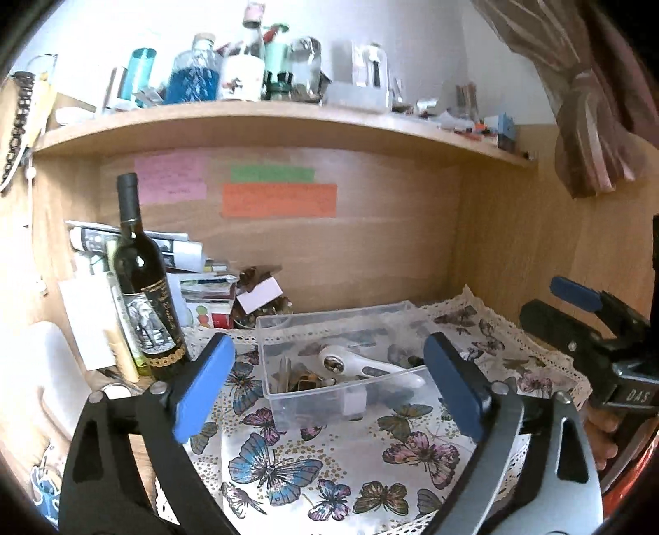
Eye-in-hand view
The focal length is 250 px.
- the dark wine bottle @ column 144, row 288 range from camera: 22.8 cm.
- the surface at column 239, row 388 range from camera: 29.3 cm.
- the butterfly-print cloth @ column 330, row 461 range from camera: 20.8 cm.
- the cluttered wooden shelf @ column 268, row 119 range from camera: 21.3 cm.
- the surface at column 483, row 301 range from camera: 48.2 cm.
- the surface at column 278, row 228 range from camera: 44.7 cm.
- the surface at column 286, row 354 camera distance: 38.1 cm.
